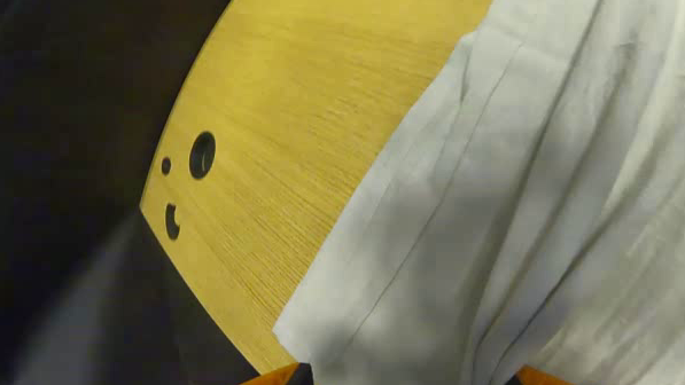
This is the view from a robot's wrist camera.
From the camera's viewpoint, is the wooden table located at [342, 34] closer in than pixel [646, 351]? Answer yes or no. No
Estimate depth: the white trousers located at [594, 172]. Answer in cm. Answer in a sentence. The white trousers located at [594, 172] has a depth from the camera of 13.8 cm.
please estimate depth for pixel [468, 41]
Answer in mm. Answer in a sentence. Pixel [468, 41] appears at a camera distance of 208 mm.
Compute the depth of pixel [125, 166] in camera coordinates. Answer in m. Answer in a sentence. The estimated depth of pixel [125, 166] from the camera is 0.425 m.
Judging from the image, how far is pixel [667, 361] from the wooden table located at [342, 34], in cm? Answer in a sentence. From pixel [667, 361] to the wooden table located at [342, 34] it is 33.6 cm.
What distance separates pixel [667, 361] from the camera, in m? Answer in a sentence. The camera is separated from pixel [667, 361] by 0.101 m.
